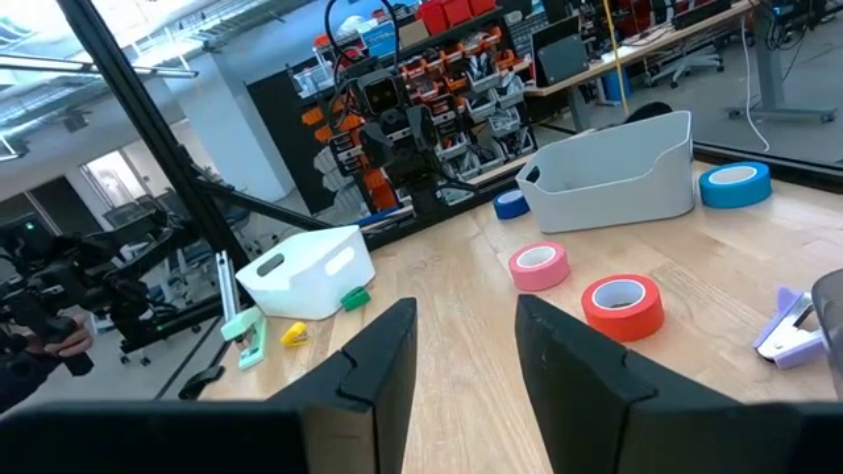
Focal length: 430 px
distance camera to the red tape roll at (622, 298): 35.2 centimetres
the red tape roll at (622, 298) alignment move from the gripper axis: 15.4 centimetres right, 11.4 centimetres down
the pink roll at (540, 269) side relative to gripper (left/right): right
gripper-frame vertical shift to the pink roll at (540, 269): 12.7 centimetres down
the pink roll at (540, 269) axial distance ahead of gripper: 30.5 centimetres
